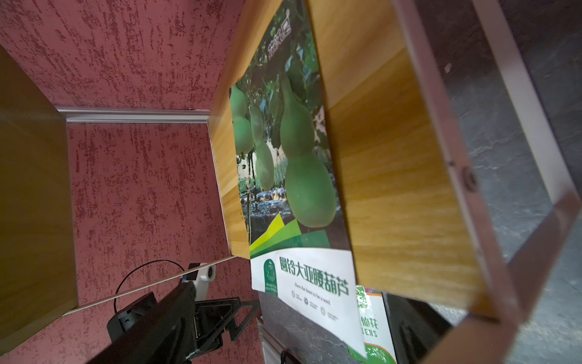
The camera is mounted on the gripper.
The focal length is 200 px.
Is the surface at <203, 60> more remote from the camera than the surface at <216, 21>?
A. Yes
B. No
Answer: A.
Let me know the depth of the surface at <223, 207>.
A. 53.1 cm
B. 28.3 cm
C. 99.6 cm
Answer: B.
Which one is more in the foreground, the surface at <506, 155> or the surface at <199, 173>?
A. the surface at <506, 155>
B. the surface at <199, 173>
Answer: A.
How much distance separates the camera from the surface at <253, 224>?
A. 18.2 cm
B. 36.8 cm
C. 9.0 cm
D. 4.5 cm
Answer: A.
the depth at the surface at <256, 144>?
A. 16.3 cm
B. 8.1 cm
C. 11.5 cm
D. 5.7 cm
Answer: A.
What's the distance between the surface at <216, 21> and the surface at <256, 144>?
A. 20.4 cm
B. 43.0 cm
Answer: B.
